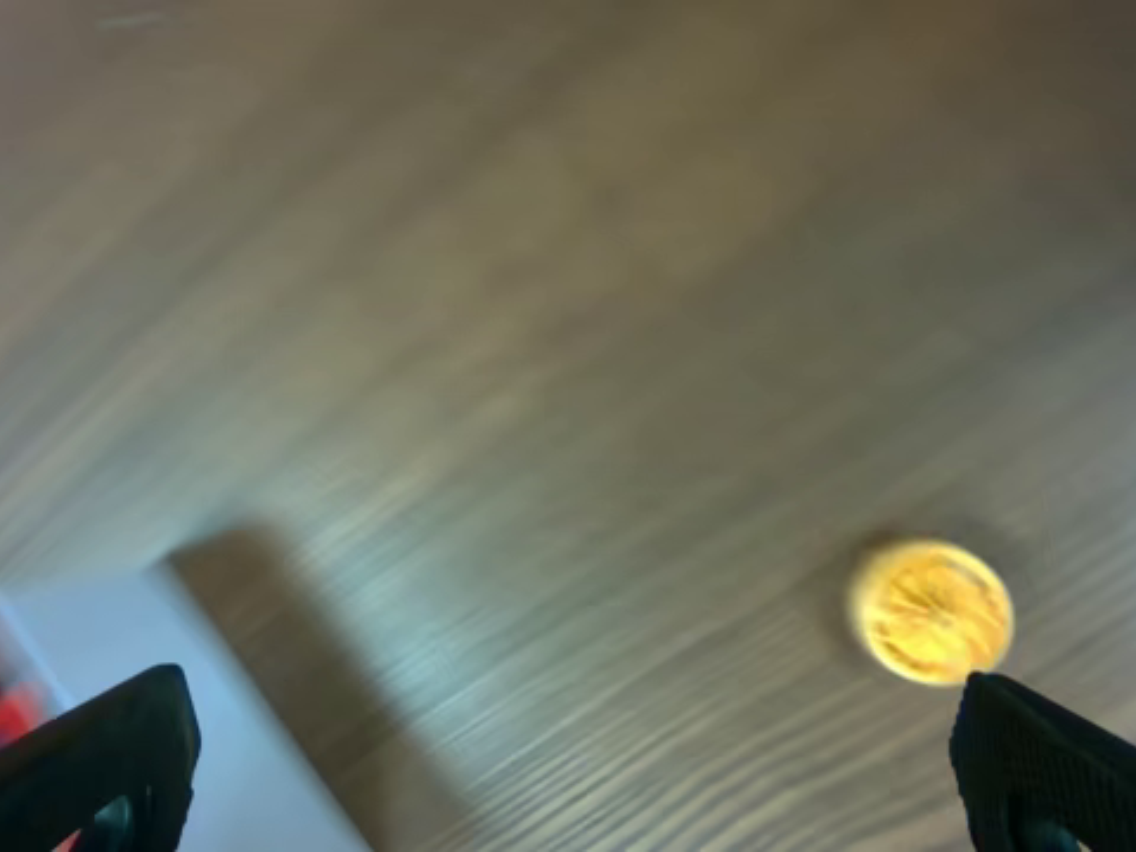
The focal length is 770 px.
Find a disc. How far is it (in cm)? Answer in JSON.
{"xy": [931, 609], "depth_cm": 27.8}
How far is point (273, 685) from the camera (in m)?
0.364
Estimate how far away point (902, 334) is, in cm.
30.3
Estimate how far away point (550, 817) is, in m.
0.331
